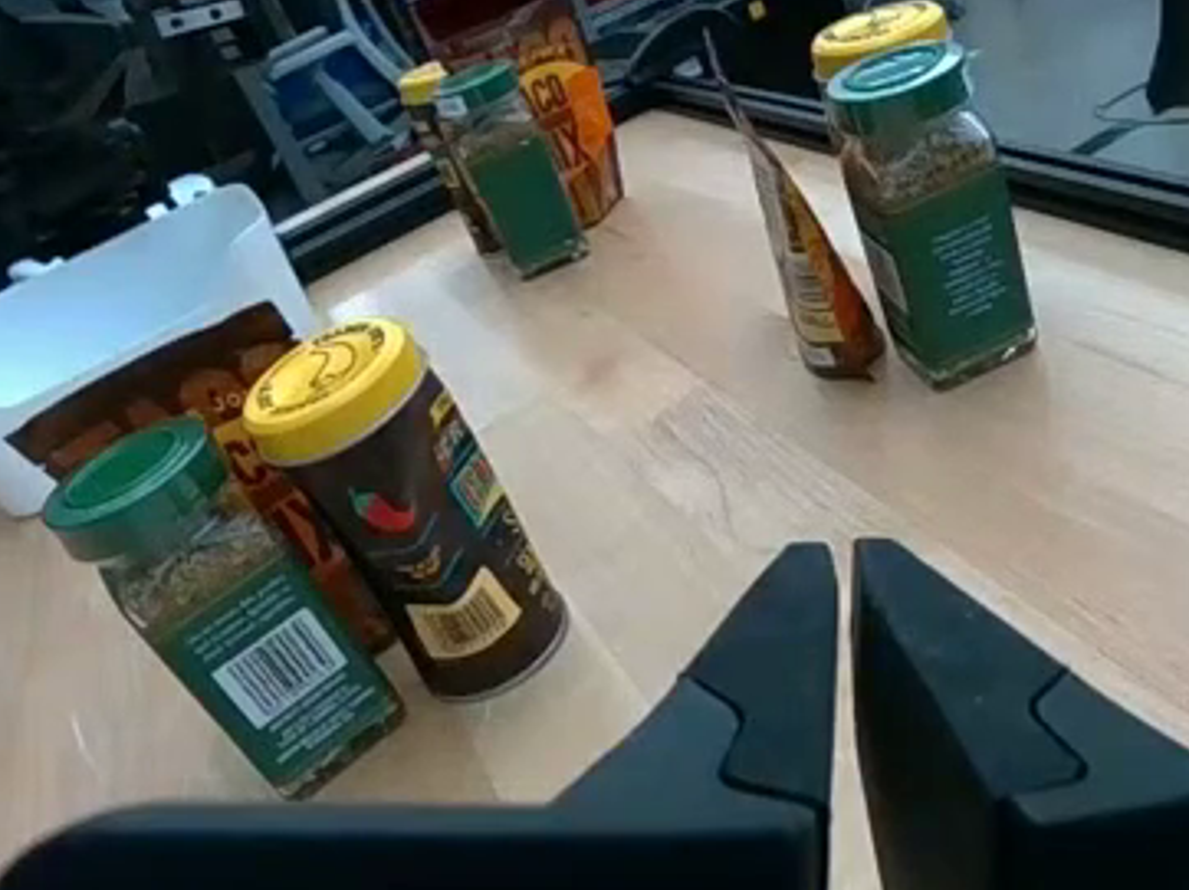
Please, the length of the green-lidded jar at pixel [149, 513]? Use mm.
Estimated 110 millimetres.

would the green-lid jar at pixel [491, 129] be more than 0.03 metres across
Yes

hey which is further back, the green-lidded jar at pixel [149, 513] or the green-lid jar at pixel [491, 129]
That's the green-lid jar.

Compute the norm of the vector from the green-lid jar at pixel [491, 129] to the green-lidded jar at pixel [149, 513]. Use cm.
roughly 32.3 centimetres

